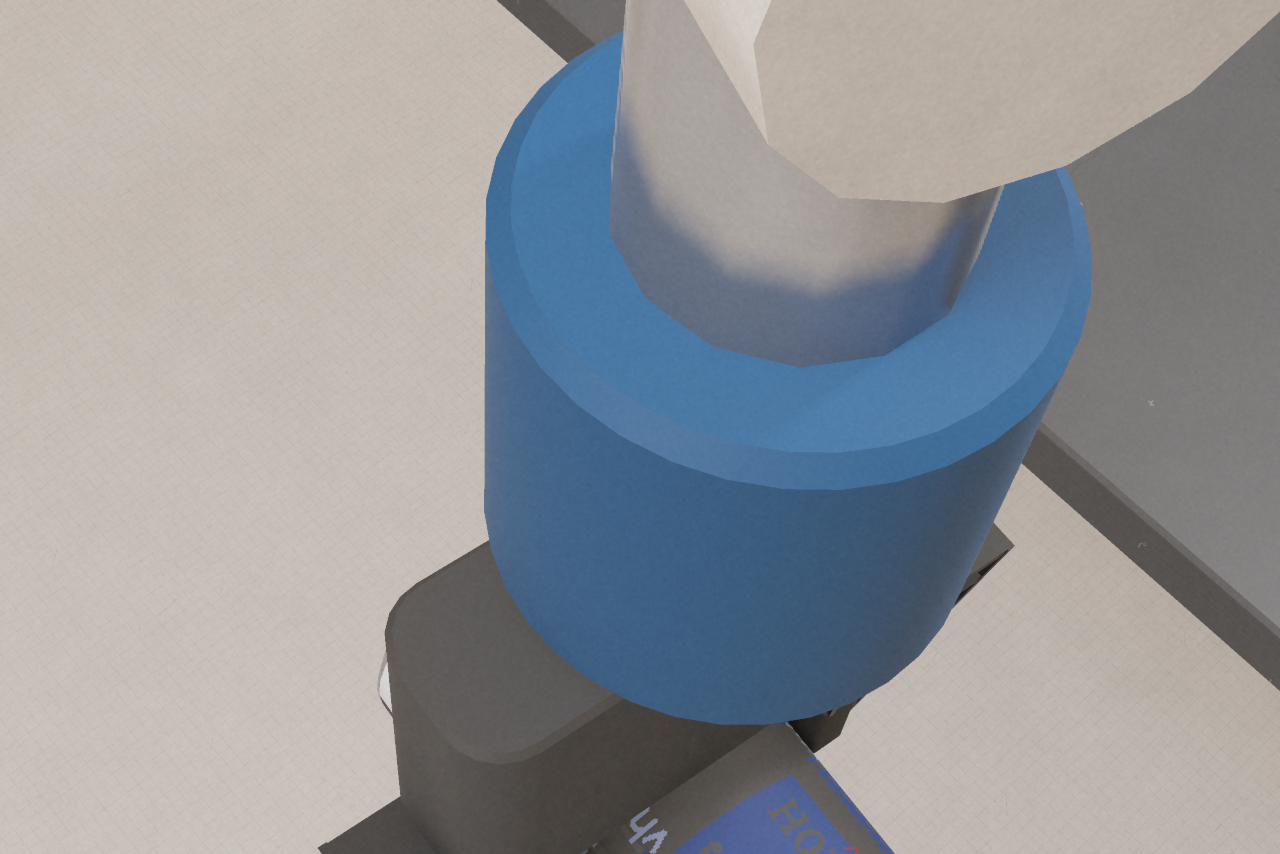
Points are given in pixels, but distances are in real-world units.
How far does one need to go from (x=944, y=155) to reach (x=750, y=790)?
0.726 ft

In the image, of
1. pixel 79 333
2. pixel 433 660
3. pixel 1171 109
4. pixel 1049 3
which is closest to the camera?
pixel 1049 3

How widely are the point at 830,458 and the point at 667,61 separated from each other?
1.92 inches

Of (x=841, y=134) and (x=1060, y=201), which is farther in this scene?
(x=1060, y=201)

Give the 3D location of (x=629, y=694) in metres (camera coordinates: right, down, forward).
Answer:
(-0.001, 0.037, 0.264)

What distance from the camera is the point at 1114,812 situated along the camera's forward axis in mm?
1548

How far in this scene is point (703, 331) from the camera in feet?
0.703

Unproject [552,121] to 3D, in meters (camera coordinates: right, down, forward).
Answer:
(-0.011, -0.037, 0.231)

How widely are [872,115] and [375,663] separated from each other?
1.465 meters

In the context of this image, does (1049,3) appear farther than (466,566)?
No

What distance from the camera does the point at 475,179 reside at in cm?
186.9

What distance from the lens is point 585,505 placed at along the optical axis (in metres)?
0.230

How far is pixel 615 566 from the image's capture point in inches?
9.31

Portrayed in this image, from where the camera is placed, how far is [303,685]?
1573 millimetres

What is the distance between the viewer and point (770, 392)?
8.36 inches

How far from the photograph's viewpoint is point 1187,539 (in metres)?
0.688

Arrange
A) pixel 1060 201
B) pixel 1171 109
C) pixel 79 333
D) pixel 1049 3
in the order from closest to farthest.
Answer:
pixel 1049 3 < pixel 1060 201 < pixel 1171 109 < pixel 79 333

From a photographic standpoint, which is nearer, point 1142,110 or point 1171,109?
point 1142,110

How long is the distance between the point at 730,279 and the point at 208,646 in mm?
1446

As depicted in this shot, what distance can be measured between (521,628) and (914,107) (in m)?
0.133

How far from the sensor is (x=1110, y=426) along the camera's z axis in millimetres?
712

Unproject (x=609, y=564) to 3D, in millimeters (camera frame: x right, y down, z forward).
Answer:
(-4, 17, 237)

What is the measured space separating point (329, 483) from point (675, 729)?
4.616ft
